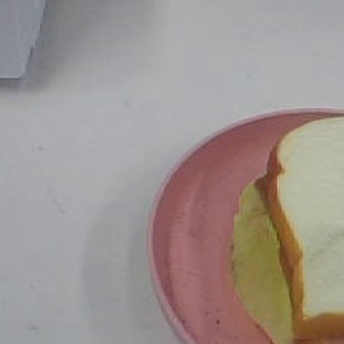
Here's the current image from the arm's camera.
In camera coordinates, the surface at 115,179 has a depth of 0.486 metres.
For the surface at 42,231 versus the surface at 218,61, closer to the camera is the surface at 42,231.
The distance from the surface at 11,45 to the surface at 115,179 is 0.106 metres.
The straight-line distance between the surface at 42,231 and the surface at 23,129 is 0.086 metres.
